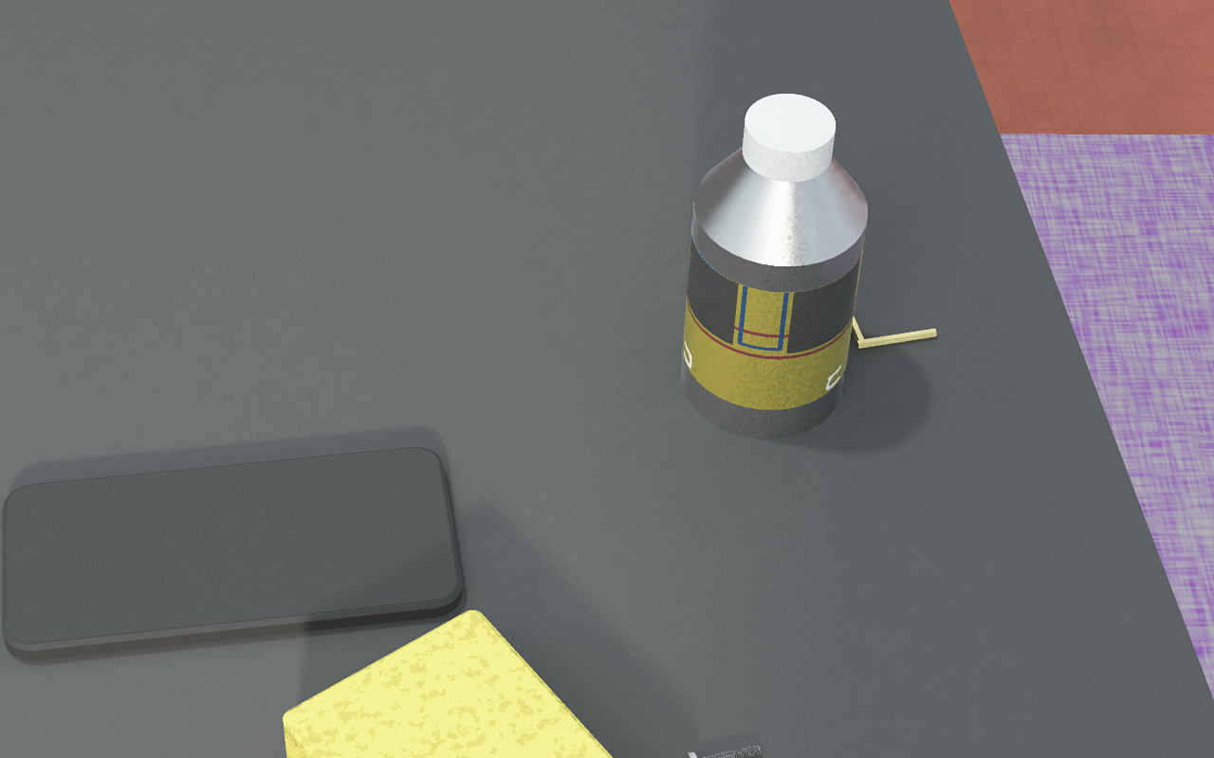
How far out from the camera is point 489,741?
0.753 metres

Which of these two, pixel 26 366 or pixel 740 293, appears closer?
pixel 740 293

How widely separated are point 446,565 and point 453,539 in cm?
1.2

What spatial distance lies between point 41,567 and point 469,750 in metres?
0.175

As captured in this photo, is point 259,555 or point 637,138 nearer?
point 259,555

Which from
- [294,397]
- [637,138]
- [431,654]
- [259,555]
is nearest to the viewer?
[431,654]

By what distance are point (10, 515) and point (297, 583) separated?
103mm

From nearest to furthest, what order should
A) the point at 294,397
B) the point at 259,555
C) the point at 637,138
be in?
the point at 259,555, the point at 294,397, the point at 637,138

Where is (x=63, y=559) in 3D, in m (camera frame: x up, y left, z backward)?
(-0.060, 0.181, -0.835)

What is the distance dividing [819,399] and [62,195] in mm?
309

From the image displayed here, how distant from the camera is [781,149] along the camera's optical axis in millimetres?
818

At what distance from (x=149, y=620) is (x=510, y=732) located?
139 mm

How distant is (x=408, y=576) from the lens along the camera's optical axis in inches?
32.85

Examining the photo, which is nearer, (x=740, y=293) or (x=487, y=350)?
(x=740, y=293)

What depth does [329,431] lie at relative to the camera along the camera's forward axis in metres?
0.890

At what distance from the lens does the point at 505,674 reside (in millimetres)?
771

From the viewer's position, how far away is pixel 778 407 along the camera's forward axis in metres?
0.883

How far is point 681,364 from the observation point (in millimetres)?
913

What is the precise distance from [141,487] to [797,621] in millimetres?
228

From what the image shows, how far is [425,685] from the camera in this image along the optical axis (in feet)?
2.516

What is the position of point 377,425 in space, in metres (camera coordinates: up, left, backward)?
(-0.017, 0.082, -0.893)

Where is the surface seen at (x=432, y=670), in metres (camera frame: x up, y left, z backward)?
(-0.090, 0.054, -0.771)

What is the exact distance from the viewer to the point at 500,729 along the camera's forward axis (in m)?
0.756
